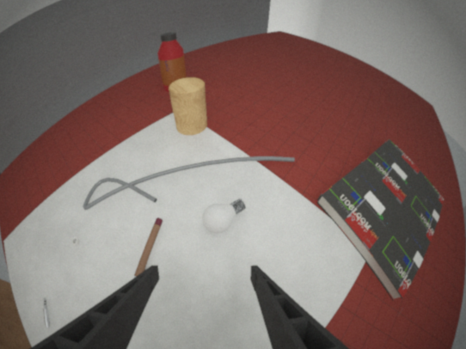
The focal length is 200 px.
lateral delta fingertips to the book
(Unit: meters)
0.226 m to the right
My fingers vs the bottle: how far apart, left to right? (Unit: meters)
0.077 m to the left
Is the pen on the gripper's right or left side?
Left
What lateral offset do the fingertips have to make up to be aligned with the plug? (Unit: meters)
0.190 m to the left
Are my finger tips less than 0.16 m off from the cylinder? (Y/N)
N
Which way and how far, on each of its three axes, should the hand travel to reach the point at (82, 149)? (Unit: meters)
0.225 m to the left; 0.126 m up; 0.164 m forward
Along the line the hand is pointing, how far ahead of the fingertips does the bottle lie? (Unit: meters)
0.199 m
